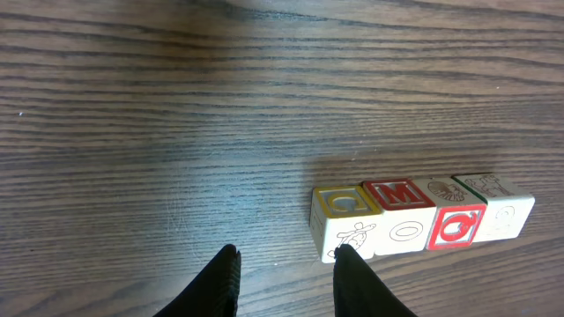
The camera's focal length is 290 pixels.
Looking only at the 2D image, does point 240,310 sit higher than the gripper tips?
no

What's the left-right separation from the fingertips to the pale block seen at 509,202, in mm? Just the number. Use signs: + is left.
-126

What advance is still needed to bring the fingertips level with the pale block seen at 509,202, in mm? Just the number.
59

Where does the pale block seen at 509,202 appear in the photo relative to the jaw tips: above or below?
above

